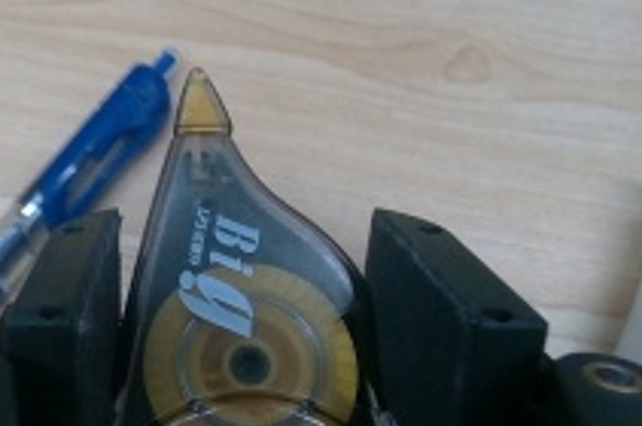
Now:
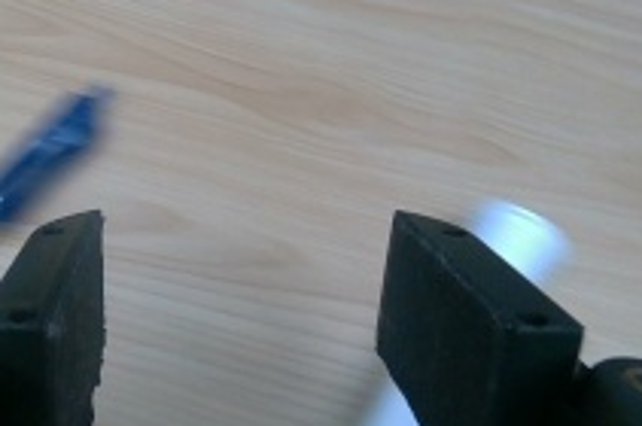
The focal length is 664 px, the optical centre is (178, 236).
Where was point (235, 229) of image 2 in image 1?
[356, 219]
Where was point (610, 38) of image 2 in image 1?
out of view
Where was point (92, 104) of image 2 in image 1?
[153, 78]
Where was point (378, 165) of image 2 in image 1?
[526, 127]
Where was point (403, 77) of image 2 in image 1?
[536, 18]
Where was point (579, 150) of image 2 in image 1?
out of view
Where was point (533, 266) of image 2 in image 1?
out of view
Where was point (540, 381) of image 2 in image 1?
on the gripper
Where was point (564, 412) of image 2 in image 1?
on the gripper
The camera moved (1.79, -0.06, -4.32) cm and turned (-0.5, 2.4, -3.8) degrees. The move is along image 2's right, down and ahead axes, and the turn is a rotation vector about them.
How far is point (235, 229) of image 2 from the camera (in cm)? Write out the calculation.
In image 1: (356, 219)
Lens distortion: small
Corrected for the turn = (356, 219) rotated by (0.5, -2.4, 3.8) degrees = (327, 224)
Shift in x = 327 - 235 = 92 px
Pixels from centre = 327 - 178 = 149 px
Depth = (focal length * move right - pixels from centre * move ahead) / shift = (664 * 1.79 - 149 * (-4.32)) / 92 = (1188.56 - (-643.68)) / 92 = 1832.24 / 92 = 19.9 cm
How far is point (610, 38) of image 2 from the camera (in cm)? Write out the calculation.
In image 1: out of view, so can't triangulate
Estimated depth ~ 24.4 cm
